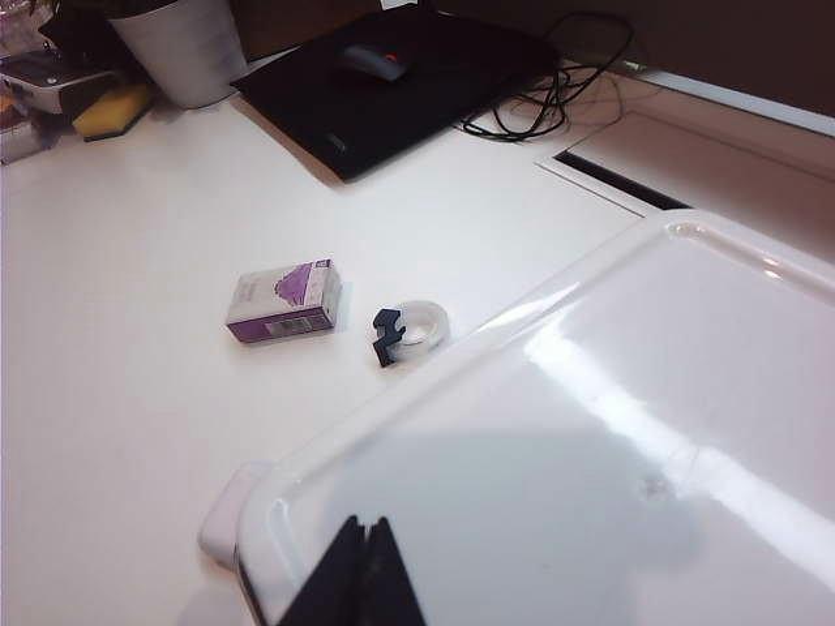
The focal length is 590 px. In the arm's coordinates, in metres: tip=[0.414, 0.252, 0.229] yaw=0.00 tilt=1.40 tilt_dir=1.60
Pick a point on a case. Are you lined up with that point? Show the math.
Case: at (225, 521)
Going straight down, the gripper lands: below the picture
Error right in the picture ~ -0.135 m
Error up in the picture ~ 0.112 m
Picture right, in the arm's axes = (cos(yaw), sin(yaw)) = (cos(0.00), sin(0.00)) = (1.000, 0.000)
Picture up, in the arm's axes = (-sin(yaw), cos(yaw)) = (0.000, 1.000)
Move = error right * picture right + error up * picture up = -0.135 * (1.000, 0.000) + 0.112 * (0.000, 1.000) = (-0.135, 0.112) m
Goal = tip + move = (0.414, 0.252) + (-0.135, 0.112) = (0.279, 0.364) m
Length of the move = sqrt((-0.135)**2 + 0.112**2) = 0.175 m
Lined up (within 0.02 m)? 0.175 >= 0.02, so no
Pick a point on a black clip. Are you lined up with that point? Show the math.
Black clip: at (388, 329)
Going straight down, the gripper lands: below the picture
Error right in the picture ~ -0.055 m
Error up in the picture ~ 0.240 m
Picture right, in the arm's axes = (cos(yaw), sin(yaw)) = (cos(0.00), sin(0.00)) = (1.000, 0.000)
Picture up, in the arm's axes = (-sin(yaw), cos(yaw)) = (0.000, 1.000)
Move = error right * picture right + error up * picture up = -0.055 * (1.000, 0.000) + 0.240 * (0.000, 1.000) = (-0.055, 0.240) m
Goal = tip + move = (0.414, 0.252) + (-0.055, 0.240) = (0.359, 0.492) m
Length of the move = sqrt((-0.055)**2 + 0.240**2) = 0.246 m
Lined up (within 0.02 m)? 0.246 >= 0.02, so no
